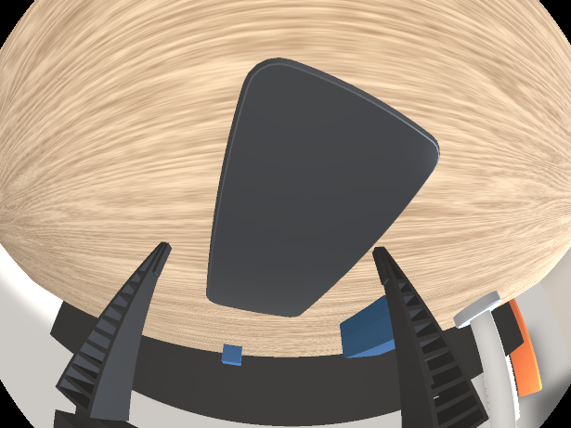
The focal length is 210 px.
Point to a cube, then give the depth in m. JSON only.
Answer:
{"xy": [231, 355], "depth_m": 0.238}

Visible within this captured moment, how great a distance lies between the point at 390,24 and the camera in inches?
1.42

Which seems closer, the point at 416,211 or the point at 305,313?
the point at 416,211

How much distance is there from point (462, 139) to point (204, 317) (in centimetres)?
22.9

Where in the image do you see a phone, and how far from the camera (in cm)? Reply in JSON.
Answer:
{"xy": [307, 187], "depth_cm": 6.6}

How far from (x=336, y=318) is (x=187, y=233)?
0.480ft

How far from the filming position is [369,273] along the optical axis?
11.5cm

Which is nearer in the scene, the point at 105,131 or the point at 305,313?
the point at 105,131

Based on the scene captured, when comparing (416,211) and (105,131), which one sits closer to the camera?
(105,131)

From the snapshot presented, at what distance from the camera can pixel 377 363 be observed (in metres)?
0.41

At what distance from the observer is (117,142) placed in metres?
0.06

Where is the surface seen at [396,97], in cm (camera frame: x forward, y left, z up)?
(5.2, -3.6, 3.7)

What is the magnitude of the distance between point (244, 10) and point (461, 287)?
257mm

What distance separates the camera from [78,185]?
0.07 meters

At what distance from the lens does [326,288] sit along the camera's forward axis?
10.9 centimetres

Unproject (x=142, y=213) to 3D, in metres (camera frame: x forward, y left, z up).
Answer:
(0.085, 0.071, 0.000)

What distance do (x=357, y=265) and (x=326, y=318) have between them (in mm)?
86

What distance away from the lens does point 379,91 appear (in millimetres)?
51

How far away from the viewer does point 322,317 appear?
0.529 ft

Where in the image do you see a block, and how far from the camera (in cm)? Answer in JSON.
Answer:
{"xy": [368, 331], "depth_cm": 13.5}
